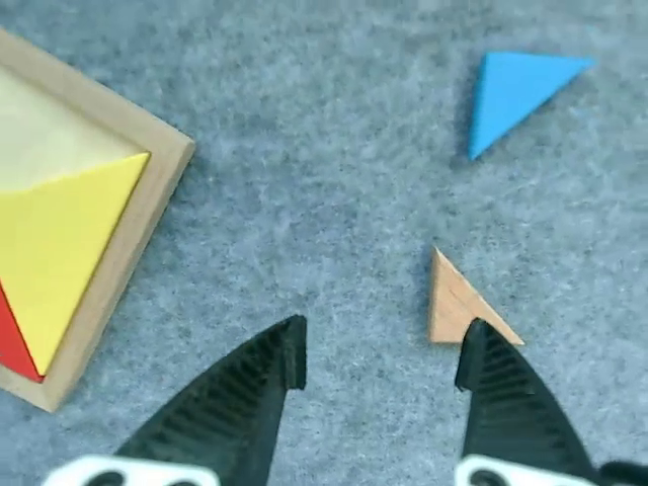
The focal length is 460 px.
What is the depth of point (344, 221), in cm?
16.9
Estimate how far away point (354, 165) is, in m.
0.165
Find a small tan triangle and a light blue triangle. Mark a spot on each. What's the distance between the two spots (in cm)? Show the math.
Small tan triangle: pixel (456, 304), depth ~ 16.6 cm
Light blue triangle: pixel (516, 91), depth ~ 15.0 cm
Offset in the image plane ~ 7.4 cm
Depth offset = 16.6 - 15.0 = 1.6 cm
Total distance = sqrt(offset in the image plane**2 + depth offset**2) = sqrt(7.4**2 + 1.6**2) = 7.6 cm
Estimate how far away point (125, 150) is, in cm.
16.1
